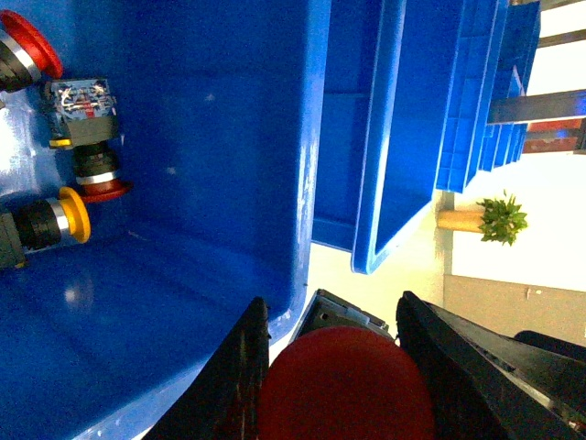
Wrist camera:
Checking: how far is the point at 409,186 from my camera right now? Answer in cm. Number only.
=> 58.1
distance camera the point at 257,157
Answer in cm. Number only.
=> 20.5
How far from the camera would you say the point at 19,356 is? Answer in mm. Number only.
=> 160
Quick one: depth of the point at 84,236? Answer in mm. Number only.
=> 249
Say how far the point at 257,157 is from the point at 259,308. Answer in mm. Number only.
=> 133
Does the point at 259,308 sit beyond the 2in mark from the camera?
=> Yes.
